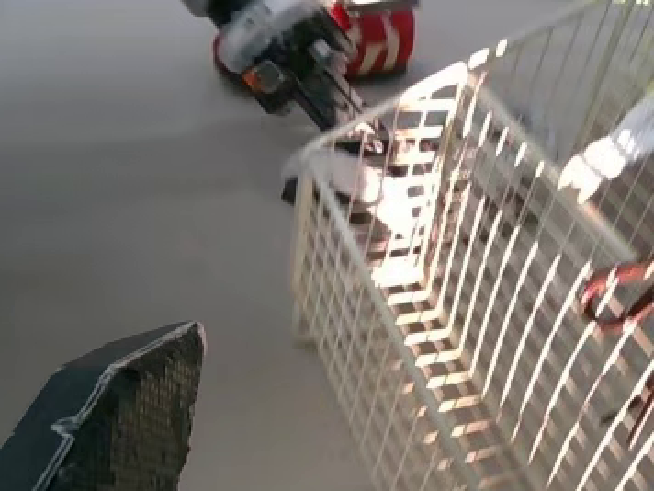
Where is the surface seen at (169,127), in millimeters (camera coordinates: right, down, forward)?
(-97, -73, 464)

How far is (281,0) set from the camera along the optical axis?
14.85 inches

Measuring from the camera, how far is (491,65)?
275mm

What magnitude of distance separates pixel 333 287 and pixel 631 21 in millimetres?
162

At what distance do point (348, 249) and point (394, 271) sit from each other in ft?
0.357

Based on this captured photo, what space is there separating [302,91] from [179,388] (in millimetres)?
325

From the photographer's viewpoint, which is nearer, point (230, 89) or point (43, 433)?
point (43, 433)

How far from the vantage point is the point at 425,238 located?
13.33 inches

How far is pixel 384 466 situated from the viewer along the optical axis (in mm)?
290

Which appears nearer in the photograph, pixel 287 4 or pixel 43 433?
pixel 43 433

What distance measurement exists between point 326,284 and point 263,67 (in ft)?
0.475

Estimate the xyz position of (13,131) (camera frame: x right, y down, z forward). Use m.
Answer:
(-0.184, -0.067, 0.448)

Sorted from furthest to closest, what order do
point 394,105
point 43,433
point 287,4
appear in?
point 287,4, point 394,105, point 43,433

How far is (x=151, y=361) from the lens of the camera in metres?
0.087

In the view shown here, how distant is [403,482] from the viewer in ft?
0.932

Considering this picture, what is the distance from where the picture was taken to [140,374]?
0.084 meters

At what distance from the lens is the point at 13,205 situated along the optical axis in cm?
39.9

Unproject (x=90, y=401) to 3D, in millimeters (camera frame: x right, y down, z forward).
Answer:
(-23, 16, 74)

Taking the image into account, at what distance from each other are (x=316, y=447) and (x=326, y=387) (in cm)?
3.1

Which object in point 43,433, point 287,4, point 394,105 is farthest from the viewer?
point 287,4

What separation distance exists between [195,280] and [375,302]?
146mm

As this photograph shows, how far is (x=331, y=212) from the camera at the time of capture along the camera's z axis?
26.4 cm
